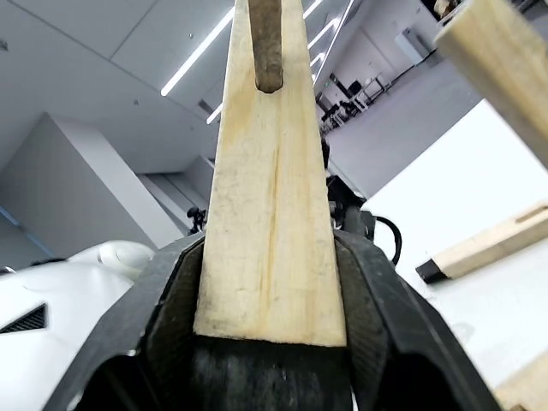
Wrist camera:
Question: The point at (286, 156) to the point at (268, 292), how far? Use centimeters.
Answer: The point at (268, 292) lies at a distance from the point at (286, 156) of about 5.1cm.

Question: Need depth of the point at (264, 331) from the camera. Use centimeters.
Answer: The z-distance from the camera to the point at (264, 331) is 7.0cm.

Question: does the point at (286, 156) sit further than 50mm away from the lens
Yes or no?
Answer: yes

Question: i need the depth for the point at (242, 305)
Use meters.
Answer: The camera sees the point at (242, 305) at a depth of 0.073m.

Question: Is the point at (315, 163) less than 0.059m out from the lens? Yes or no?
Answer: no

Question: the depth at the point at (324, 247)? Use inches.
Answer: The point at (324, 247) is at a depth of 3.2in.

